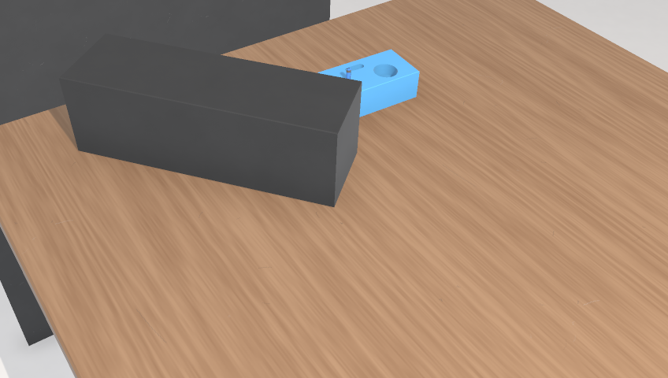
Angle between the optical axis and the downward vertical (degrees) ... 48 degrees
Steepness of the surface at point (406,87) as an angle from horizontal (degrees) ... 90 degrees
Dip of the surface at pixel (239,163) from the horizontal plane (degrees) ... 90 degrees
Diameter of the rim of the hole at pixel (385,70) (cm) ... 2.4 centimetres
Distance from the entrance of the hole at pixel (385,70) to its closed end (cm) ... 1.2 centimetres
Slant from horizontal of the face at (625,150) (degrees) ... 0 degrees
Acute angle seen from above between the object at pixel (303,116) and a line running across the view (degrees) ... 16 degrees
